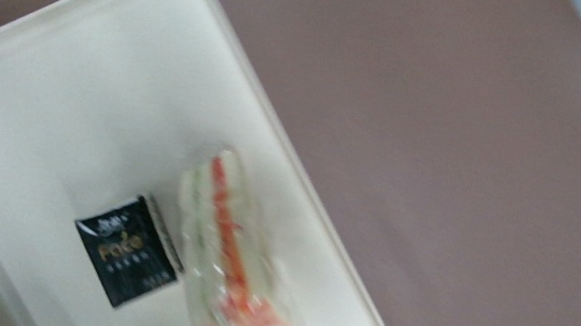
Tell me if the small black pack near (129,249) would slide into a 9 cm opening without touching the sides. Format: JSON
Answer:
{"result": true}
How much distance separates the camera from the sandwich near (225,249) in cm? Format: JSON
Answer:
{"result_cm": 29.6}
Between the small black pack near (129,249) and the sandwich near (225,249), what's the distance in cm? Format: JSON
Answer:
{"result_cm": 7.6}
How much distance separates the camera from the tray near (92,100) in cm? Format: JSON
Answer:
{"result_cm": 32.9}
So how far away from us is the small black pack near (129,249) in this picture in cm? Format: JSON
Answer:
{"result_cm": 30.7}
